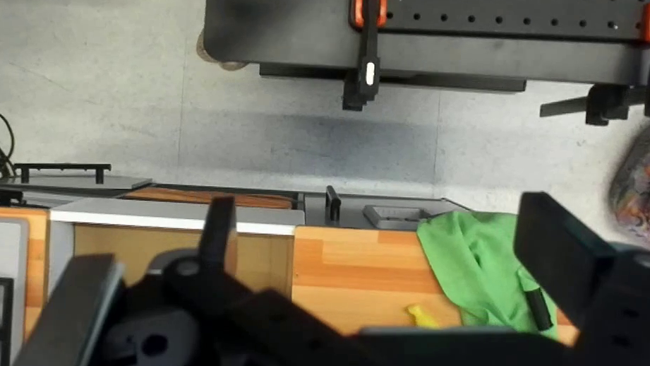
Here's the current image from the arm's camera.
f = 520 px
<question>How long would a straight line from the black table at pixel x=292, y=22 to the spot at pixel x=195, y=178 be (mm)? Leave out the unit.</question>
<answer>860</answer>
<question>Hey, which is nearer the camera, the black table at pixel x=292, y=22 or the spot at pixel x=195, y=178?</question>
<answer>black table at pixel x=292, y=22</answer>
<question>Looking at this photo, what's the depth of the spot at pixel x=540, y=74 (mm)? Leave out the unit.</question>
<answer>528</answer>
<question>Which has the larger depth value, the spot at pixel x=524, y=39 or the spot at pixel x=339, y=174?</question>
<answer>spot at pixel x=339, y=174</answer>
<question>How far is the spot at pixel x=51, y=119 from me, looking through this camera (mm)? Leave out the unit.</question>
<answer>1285</answer>
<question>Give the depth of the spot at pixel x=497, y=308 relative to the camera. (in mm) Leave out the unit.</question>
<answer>664</answer>
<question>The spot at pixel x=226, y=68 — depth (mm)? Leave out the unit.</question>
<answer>1283</answer>
